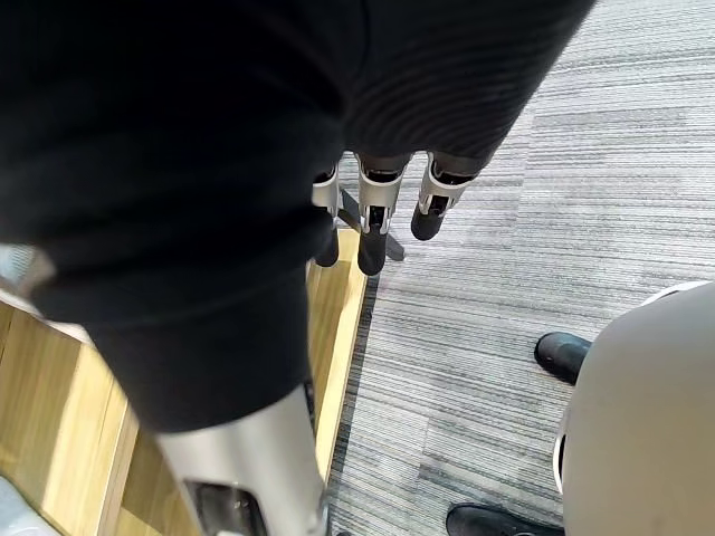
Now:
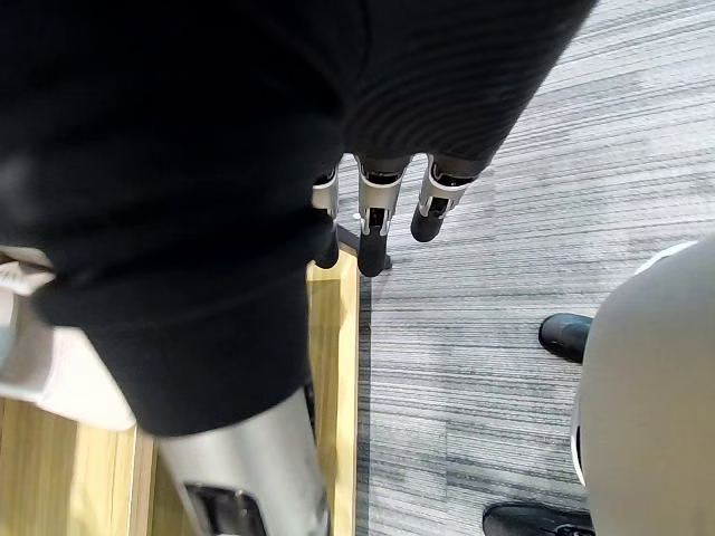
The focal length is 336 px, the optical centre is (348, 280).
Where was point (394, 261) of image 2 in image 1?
[407, 254]
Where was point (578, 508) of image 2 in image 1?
[541, 521]
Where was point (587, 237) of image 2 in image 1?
[601, 262]
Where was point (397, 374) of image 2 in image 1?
[389, 364]
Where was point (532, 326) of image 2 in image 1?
[530, 340]
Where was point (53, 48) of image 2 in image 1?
on the gripper
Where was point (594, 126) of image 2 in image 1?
[631, 154]
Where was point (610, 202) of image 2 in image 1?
[631, 232]
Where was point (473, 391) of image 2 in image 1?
[460, 393]
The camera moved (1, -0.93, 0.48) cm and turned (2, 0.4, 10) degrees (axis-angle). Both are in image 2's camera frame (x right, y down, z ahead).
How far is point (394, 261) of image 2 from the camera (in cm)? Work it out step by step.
Same point in image 1: (407, 254)
Lens distortion: small
Without the rotation = (407, 254) rotated by (-2, -0.4, -10) degrees = (400, 256)
Shift in x = 400 - 394 = 6 px, too small to triangulate
Depth by eye: about 62.5 cm
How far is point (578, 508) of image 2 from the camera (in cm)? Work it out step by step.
Same point in image 1: (541, 521)
Lens distortion: small
Without the rotation = (541, 521) rotated by (-2, -0.4, -10) degrees = (583, 500)
Shift in y = 500 - 508 = -8 px, too small to triangulate
Depth by eye: about 45.7 cm
